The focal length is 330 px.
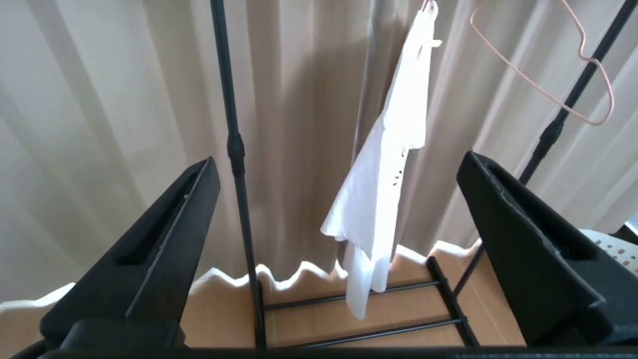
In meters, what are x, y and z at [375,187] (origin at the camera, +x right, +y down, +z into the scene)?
(0.087, 0.015, 0.486)

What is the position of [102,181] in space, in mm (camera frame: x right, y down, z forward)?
(-593, 13, 899)

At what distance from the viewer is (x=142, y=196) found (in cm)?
94.0

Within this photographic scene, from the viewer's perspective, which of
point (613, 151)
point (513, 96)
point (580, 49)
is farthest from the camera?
point (613, 151)

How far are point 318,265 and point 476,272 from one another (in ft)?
2.249

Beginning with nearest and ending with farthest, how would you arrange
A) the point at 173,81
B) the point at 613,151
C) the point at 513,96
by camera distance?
the point at 173,81
the point at 513,96
the point at 613,151

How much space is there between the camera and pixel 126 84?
0.724m

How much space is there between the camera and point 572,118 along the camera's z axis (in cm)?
103.7

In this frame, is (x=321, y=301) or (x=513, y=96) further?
(x=321, y=301)

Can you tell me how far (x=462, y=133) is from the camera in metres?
1.005

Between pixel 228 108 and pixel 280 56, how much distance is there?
0.207 m

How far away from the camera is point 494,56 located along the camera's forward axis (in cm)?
84.0

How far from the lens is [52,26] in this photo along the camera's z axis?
624 mm

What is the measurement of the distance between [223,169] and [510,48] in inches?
32.09

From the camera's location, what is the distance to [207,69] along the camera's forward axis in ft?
2.354

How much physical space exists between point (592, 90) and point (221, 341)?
57.12 inches

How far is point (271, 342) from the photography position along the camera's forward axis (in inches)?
46.12

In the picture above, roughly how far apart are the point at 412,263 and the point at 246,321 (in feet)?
2.397

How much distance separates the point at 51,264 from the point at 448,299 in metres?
1.444

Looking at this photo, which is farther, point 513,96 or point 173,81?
point 513,96

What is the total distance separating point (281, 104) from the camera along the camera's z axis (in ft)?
2.636

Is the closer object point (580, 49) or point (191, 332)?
point (580, 49)

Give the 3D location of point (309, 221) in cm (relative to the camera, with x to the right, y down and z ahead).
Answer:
(-2.6, 15.9, 118.1)
